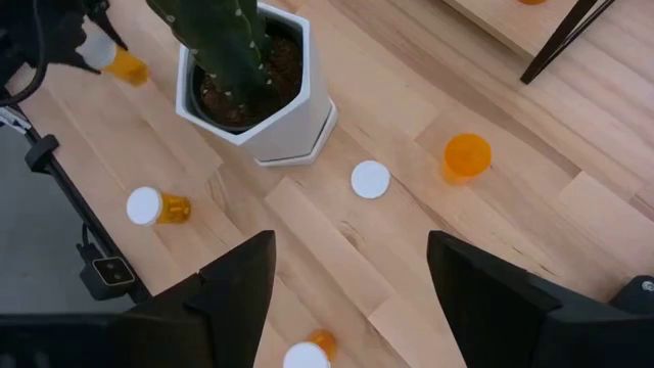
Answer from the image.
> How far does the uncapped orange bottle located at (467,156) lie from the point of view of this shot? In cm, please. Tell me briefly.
The uncapped orange bottle located at (467,156) sits 31.3 cm from the camera.
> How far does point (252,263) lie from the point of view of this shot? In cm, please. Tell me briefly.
Point (252,263) sits 8.0 cm from the camera.
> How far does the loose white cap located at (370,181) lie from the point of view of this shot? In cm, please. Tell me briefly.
The loose white cap located at (370,181) sits 39.4 cm from the camera.
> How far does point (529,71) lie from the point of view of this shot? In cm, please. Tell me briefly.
Point (529,71) sits 35.0 cm from the camera.
